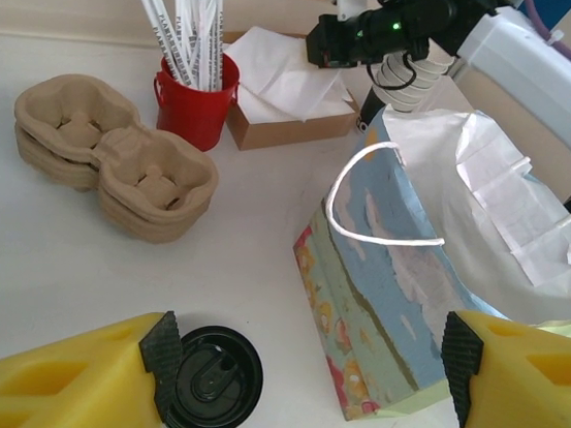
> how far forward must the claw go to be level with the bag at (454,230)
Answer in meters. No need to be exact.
0.29
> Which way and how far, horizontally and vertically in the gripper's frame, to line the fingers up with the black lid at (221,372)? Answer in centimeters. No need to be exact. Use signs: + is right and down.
(-8, 25)
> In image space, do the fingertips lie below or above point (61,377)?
Above.
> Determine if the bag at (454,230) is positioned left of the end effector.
Nope.
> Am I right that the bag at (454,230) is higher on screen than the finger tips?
Yep.
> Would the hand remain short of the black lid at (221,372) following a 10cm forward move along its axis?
Yep.
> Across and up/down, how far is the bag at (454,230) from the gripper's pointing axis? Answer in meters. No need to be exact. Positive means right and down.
(0.15, 0.16)
